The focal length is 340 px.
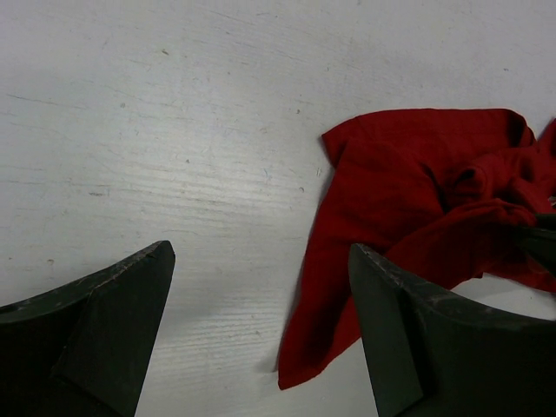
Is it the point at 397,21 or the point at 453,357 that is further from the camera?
the point at 397,21

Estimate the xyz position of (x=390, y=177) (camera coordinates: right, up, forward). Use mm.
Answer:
(87, 25, 248)

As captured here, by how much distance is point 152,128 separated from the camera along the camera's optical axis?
0.653 feet

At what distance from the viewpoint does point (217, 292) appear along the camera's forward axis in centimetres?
20.7

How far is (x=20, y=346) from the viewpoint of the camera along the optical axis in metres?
0.061

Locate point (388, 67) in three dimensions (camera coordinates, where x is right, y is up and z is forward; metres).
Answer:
(0.098, 0.121, 0.283)

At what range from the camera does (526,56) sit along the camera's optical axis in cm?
37.3

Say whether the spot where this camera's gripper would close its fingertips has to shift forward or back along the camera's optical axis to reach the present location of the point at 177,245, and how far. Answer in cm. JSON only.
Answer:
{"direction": "forward", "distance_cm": 5.0}

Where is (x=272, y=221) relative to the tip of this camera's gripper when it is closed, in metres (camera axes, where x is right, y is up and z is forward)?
(0.006, 0.010, 0.077)

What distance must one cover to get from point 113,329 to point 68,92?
0.146m

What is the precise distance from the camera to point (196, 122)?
211 mm

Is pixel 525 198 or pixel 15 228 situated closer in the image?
pixel 15 228

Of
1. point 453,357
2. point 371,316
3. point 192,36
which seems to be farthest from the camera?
point 192,36

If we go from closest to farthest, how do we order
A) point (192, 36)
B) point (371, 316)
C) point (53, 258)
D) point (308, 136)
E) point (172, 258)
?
point (371, 316), point (172, 258), point (53, 258), point (192, 36), point (308, 136)

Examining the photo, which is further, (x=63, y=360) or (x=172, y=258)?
(x=172, y=258)

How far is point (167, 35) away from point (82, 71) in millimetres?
55

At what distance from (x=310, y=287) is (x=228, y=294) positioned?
56 mm

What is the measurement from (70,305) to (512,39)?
46.8 cm

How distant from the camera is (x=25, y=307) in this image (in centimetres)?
7.8

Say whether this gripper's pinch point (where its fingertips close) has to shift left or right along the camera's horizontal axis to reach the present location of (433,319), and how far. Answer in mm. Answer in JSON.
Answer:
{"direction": "right", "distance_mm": 39}

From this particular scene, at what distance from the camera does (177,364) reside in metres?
0.194

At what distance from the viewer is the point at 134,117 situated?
195mm

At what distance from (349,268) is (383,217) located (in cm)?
11.1

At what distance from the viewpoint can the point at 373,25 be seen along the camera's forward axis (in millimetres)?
280

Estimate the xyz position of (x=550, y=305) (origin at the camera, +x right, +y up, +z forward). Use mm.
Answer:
(290, -97, 351)

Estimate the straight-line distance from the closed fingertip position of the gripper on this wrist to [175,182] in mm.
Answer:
81

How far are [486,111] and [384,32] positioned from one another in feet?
0.433
